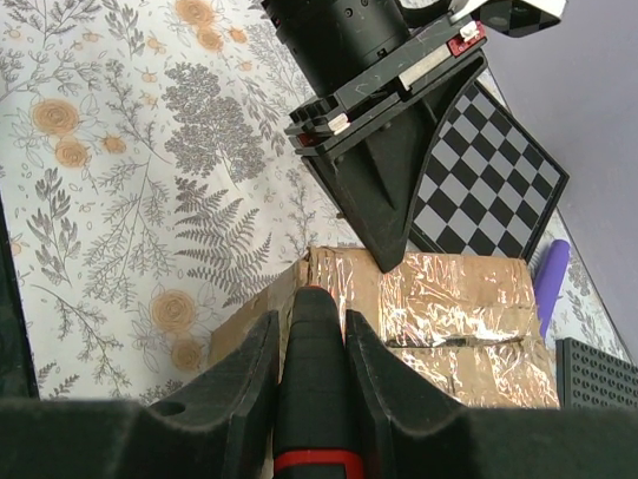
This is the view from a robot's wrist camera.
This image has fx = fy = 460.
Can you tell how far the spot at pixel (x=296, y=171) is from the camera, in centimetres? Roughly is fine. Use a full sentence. The z-distance from the camera to the spot at pixel (x=296, y=171) is 53 centimetres.
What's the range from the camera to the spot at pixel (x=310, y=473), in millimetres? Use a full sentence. The z-distance from the camera to the spot at pixel (x=310, y=473) is 77 millimetres.
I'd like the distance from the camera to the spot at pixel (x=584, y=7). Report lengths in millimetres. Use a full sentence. The camera is separated from the spot at pixel (x=584, y=7) by 664 millimetres.
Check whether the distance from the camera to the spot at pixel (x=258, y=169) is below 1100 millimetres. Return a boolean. True
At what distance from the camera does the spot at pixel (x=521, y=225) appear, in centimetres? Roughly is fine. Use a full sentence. The depth of the spot at pixel (x=521, y=225) is 63 centimetres.
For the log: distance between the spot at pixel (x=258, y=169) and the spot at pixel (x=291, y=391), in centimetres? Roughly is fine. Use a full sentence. As the crow flies, the spot at pixel (x=258, y=169) to the spot at pixel (x=291, y=391) is 44 centimetres.
